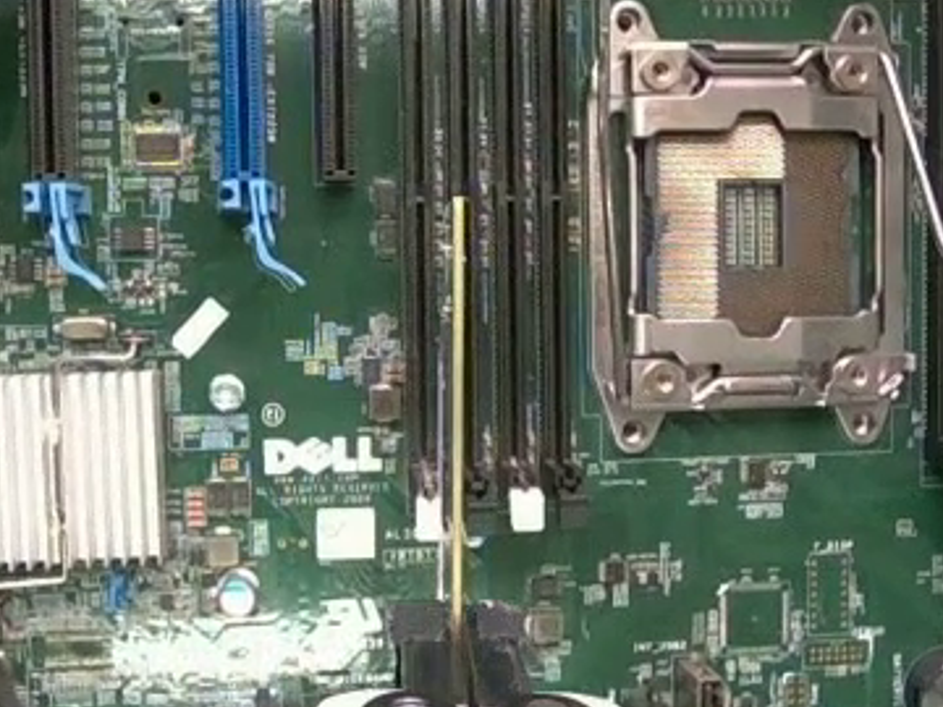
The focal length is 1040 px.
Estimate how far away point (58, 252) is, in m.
0.21
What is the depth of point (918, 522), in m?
0.25
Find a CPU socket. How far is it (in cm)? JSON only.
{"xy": [745, 163], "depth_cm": 23.6}
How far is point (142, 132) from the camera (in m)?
0.23
